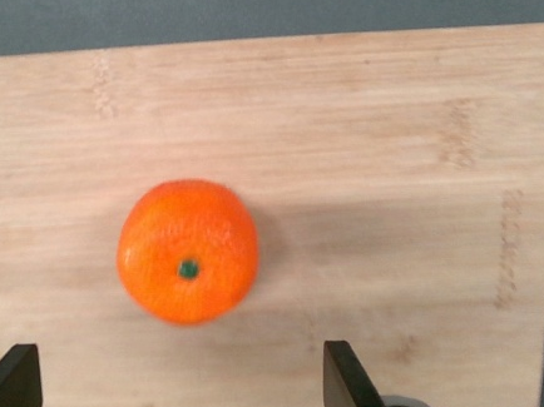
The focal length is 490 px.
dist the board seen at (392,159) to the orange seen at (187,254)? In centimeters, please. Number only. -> 12.2
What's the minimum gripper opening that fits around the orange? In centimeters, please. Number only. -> 6.5
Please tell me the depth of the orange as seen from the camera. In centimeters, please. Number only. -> 21.5
